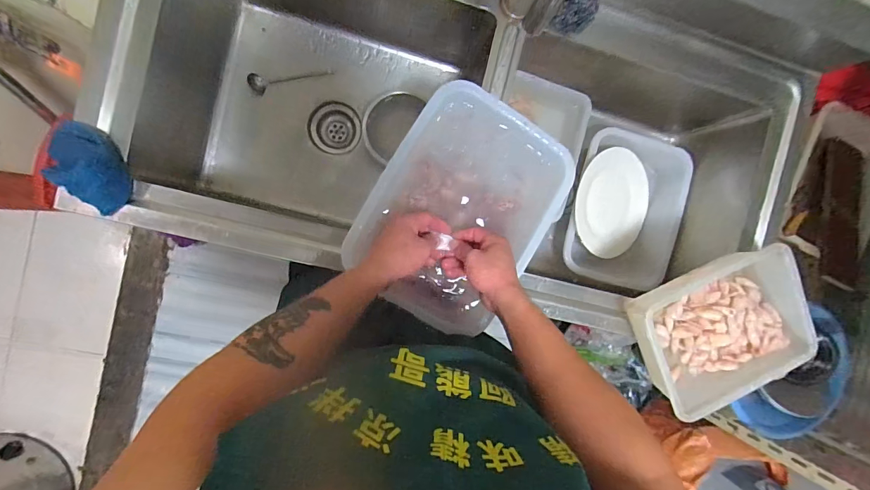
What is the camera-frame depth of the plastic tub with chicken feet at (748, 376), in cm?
69.3
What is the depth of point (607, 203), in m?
0.90
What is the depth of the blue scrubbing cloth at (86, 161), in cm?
57.1
